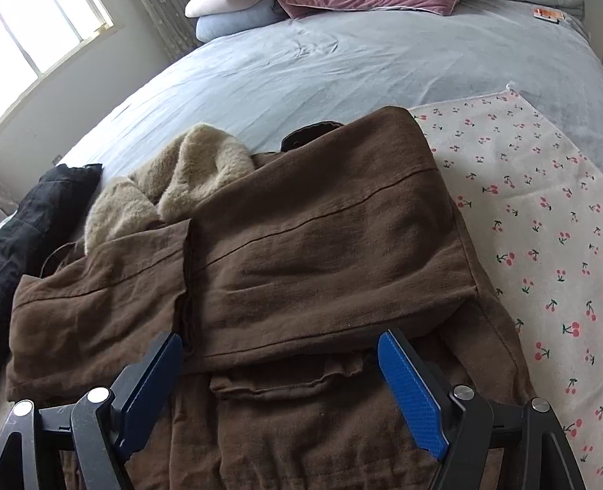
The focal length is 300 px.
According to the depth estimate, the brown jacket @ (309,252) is twenty-four centimetres from the camera.
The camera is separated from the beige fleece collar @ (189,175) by thirty-five centimetres.
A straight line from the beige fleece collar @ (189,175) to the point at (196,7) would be one hundred forty-five centimetres long.
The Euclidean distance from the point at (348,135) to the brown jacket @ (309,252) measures twelve centimetres.
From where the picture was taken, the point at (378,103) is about forty centimetres away.
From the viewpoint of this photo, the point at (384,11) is seventy-six centimetres away.
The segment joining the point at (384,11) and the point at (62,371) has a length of one hundred twenty-one centimetres.
